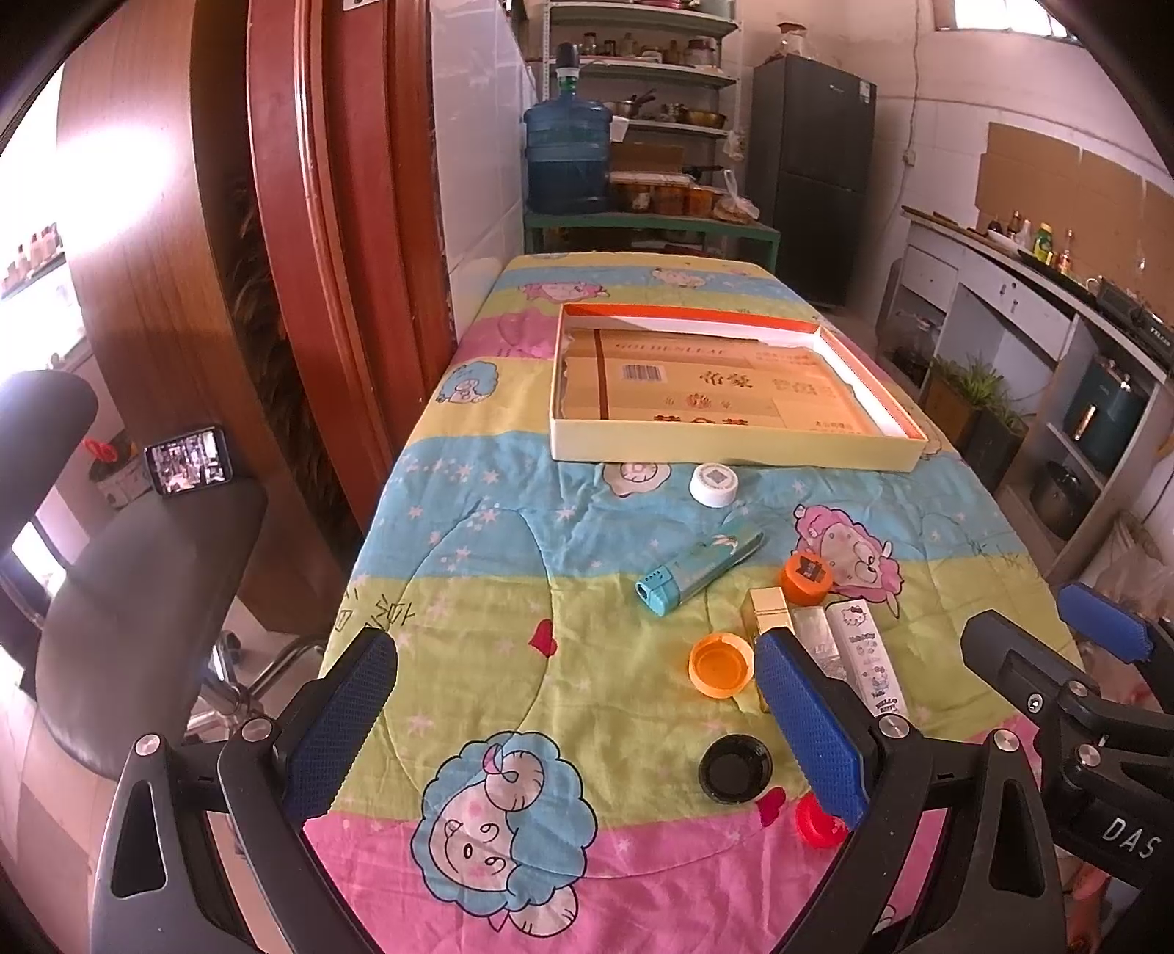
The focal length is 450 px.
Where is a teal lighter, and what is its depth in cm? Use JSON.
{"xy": [690, 571], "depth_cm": 22.7}
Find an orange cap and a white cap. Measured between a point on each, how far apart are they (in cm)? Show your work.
Orange cap: at (723, 657), depth ≈ 19.7 cm
White cap: at (715, 485), depth ≈ 27.1 cm
Offset across the image ≈ 8.5 cm
Depth offset = 27.1 - 19.7 = 7.4 cm
Total distance = √(offset across the image² + depth offset²) = √(8.5² + 7.4²) = 11.3 cm
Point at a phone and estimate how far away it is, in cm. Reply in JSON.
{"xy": [189, 461], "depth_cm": 41.2}
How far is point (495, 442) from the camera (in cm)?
31.9
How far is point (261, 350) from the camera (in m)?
0.367
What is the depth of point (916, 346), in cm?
134.7
